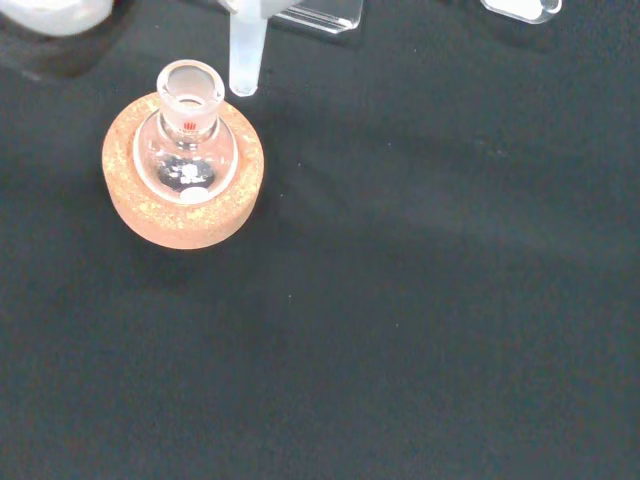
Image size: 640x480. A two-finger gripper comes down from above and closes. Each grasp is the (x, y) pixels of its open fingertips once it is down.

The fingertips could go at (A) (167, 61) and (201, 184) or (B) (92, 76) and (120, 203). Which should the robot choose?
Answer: A

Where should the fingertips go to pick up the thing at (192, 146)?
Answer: [[101, 114], [271, 142]]

